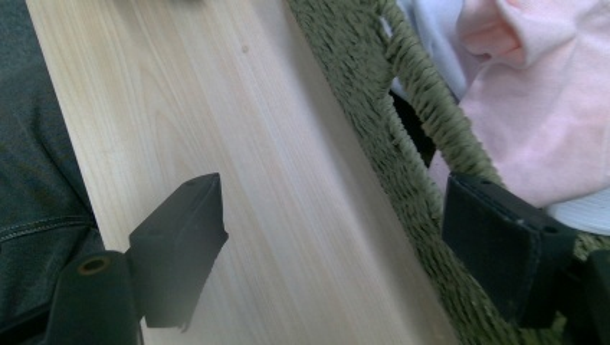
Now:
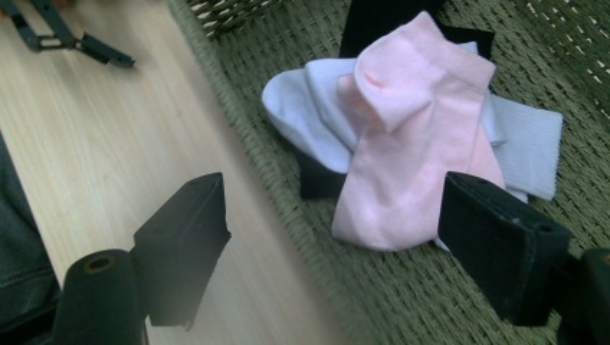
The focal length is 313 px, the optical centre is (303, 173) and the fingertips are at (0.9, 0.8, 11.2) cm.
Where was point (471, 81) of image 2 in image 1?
out of view
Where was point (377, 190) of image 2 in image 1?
[489, 142]
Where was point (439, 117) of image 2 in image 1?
[577, 58]
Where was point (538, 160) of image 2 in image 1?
out of view
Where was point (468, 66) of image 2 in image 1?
out of view
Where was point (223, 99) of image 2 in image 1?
out of view
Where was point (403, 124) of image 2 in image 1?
[539, 59]
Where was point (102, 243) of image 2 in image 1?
[149, 187]
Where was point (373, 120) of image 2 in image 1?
[505, 50]
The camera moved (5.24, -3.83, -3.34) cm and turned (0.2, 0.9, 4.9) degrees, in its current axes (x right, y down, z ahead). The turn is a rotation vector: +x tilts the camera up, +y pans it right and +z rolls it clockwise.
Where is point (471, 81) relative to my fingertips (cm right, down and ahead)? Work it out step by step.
Match in image 1: out of view, so can't triangulate
Depth ~ 20.6 cm
Right of the camera = (x - centre x) * depth / focal length = (471 - 303) * 20.6 / 313 = 11.1 cm
Down from the camera = (y - centre y) * depth / focal length = (81 - 173) * 20.6 / 313 = -6.1 cm
From the fingertips = (right, down, depth) - fingertips = (11.1, -6.1, 20.6) - (0.9, 0.8, 11.2) = (10.2, -6.9, 9.4) cm
Would the fingertips close on that exact spot? no
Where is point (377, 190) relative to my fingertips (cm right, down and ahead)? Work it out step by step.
Match in image 1: (489, 142)
Lens distortion: small
With the camera's turn undone = (489, 142) rotated by (-0.2, -0.9, -4.9) degrees = (479, 128)
Shift in x = 479 - 377 = 102 px
Pixels from centre = 479 - 303 = 176 px
Depth = (focal length * move right - pixels from centre * move ahead) / shift = (313 * 5.24 - 176 * (-3.34)) / 102 = (1640.12 - (-587.84)) / 102 = 2227.96 / 102 = 21.8 cm
Right of the camera = (x - centre x) * depth / focal length = (377 - 303) * 21.8 / 313 = 5.2 cm
Down from the camera = (y - centre y) * depth / focal length = (190 - 173) * 21.8 / 313 = 1.2 cm
From the fingertips = (right, down, depth) - fingertips = (5.2, 1.2, 21.8) - (0.9, 0.8, 11.2) = (4.3, 0.4, 10.6) cm
Would the fingertips close on that exact spot? no
